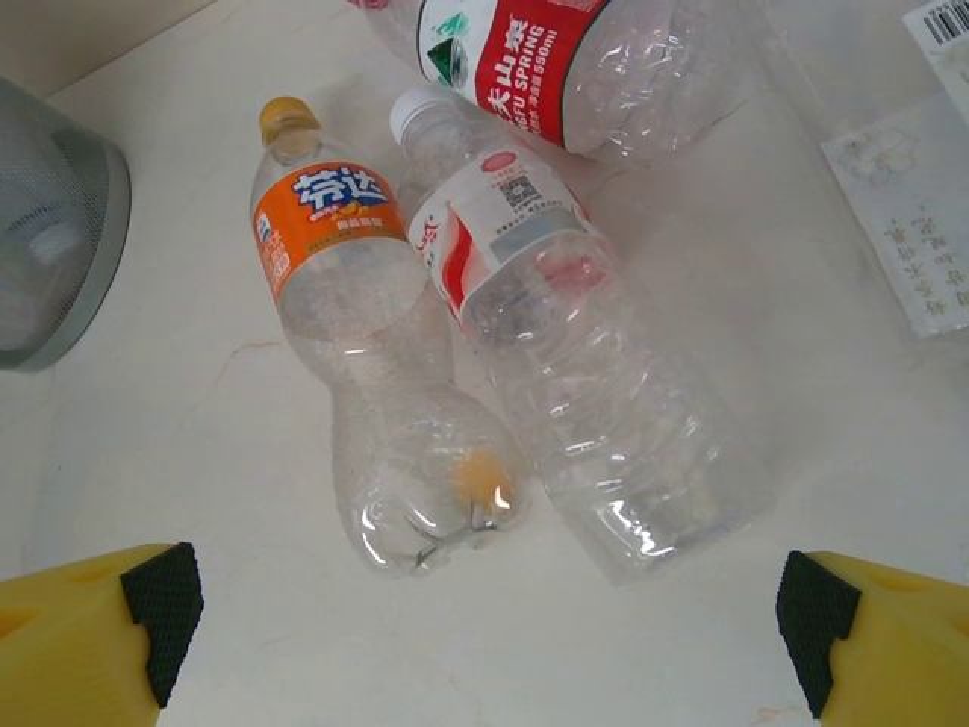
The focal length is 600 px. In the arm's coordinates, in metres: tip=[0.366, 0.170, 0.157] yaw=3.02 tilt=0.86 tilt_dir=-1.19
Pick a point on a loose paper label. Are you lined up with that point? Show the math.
Loose paper label: at (909, 182)
Spot straight below the gripper: (680, 547)
Error right in the picture ≈ 0.087 m
Error up in the picture ≈ 0.122 m
Picture right, in the arm's axes = (cos(yaw), sin(yaw)) = (cos(3.02), sin(3.02)) = (-0.993, 0.121)
Picture up, in the arm's axes = (-sin(yaw), cos(yaw)) = (-0.121, -0.993)
Move = error right × picture right + error up × picture up = 0.087 × (-0.993, 0.121) + 0.122 × (-0.121, -0.993) = (-0.101, -0.111) m
Goal = tip + move = (0.366, 0.170) + (-0.101, -0.111) = (0.265, 0.059) m
Length of the move = √((-0.101)² + (-0.111)²) = 0.150 m
Lined up (within 0.02 m)? 0.150 ≥ 0.02, so no
